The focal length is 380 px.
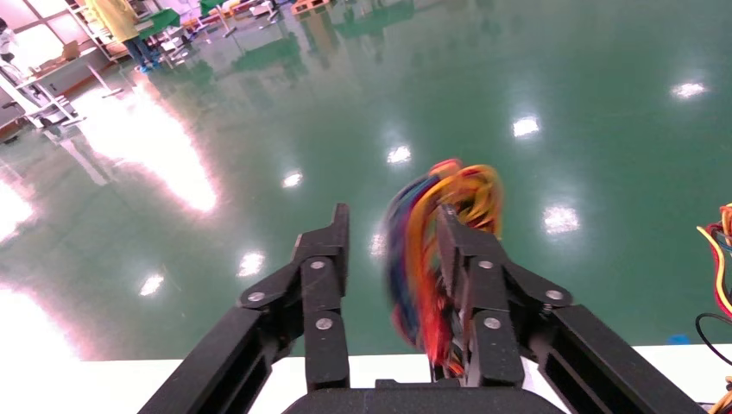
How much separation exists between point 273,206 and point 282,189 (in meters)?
0.167

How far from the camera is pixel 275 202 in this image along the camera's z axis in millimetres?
2339

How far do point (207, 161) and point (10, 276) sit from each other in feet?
5.107

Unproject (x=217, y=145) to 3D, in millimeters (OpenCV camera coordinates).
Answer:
(-1317, -570, 3273)

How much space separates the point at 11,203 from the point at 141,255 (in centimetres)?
267.9

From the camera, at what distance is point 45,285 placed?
7.975 feet

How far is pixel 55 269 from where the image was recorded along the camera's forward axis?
8.337 ft

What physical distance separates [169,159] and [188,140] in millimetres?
294

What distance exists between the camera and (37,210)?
342.1 centimetres

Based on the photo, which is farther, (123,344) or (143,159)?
(143,159)

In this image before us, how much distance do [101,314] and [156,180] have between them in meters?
1.388

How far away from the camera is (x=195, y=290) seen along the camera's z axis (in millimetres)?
1940

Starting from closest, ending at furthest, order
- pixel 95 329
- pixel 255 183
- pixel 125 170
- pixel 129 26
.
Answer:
pixel 95 329 < pixel 255 183 < pixel 125 170 < pixel 129 26

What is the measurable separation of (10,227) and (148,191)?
150.3 cm

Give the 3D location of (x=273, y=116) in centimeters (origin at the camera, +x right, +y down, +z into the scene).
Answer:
(-86.0, -84.2, 337.4)

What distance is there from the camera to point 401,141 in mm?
2430

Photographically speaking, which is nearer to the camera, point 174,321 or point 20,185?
point 174,321

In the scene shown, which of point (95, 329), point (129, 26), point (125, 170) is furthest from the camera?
point (129, 26)

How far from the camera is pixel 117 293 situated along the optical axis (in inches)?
83.52

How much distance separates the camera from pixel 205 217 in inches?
96.17

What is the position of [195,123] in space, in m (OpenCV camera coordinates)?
(-1.780, -0.892, 3.845)

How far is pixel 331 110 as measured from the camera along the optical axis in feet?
10.227

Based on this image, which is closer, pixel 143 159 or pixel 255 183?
pixel 255 183
